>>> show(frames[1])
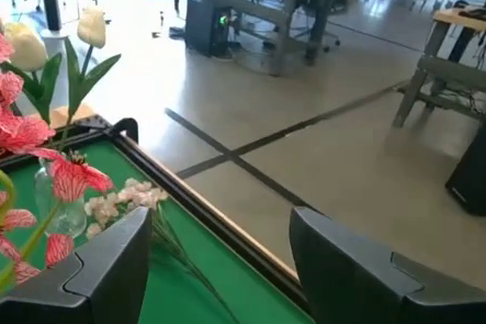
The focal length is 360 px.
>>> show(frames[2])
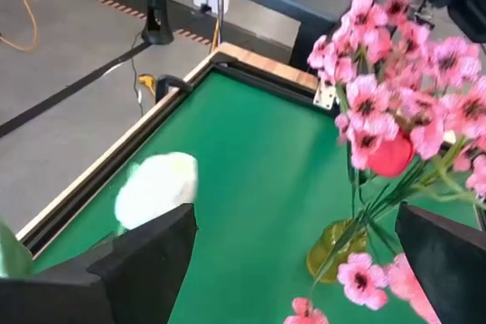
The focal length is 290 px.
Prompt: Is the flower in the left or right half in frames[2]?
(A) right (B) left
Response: A

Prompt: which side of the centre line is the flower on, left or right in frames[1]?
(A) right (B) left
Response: B

